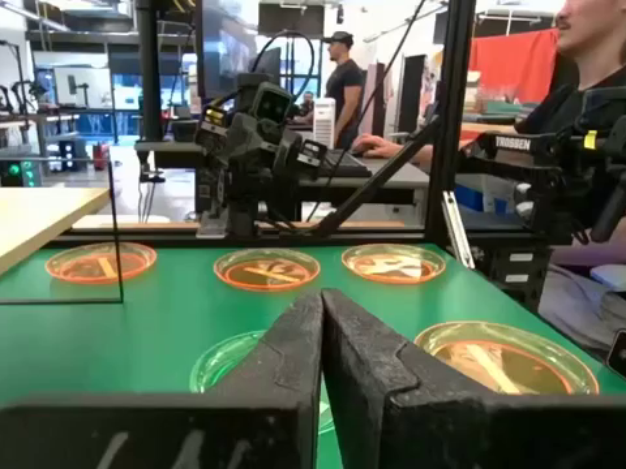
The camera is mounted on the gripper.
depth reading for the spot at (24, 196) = 17.0 inches.
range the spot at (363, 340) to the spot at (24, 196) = 19.0 inches.
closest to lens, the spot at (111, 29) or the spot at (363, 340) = The spot at (363, 340).
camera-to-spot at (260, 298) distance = 21.5 inches.
